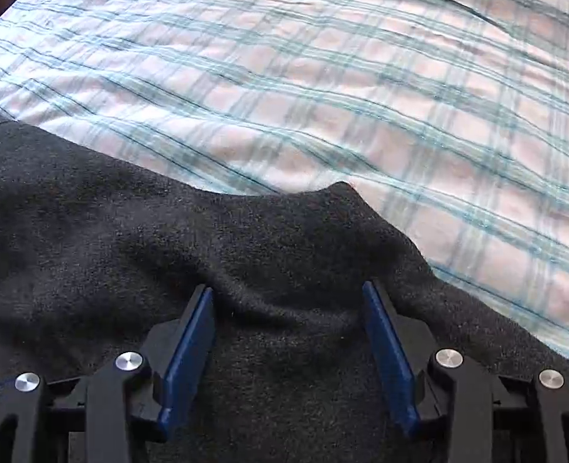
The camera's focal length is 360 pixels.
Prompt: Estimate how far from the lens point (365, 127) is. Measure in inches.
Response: Around 6.4 in.

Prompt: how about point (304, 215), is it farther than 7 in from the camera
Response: no

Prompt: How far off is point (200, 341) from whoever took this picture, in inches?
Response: Looks like 3.8 in.

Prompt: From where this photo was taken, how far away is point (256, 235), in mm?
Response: That's 124 mm.

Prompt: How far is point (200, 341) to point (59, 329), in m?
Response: Around 0.064 m.

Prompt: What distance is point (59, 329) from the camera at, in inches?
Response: I'd estimate 4.5 in.

